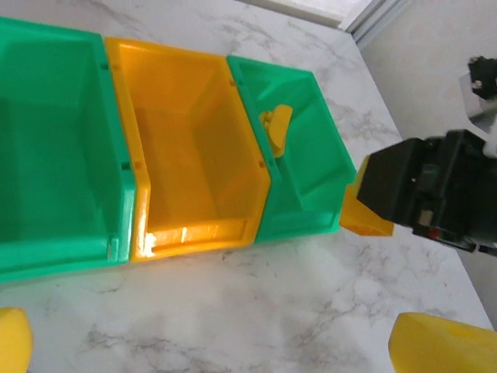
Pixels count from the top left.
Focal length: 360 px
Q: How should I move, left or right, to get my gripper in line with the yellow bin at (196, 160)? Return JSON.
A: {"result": "left"}
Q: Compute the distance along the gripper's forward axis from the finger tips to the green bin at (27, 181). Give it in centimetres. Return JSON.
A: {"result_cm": 19.9}
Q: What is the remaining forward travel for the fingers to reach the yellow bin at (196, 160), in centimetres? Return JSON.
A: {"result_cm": 29.3}
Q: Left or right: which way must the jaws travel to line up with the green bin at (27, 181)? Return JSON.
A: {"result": "left"}
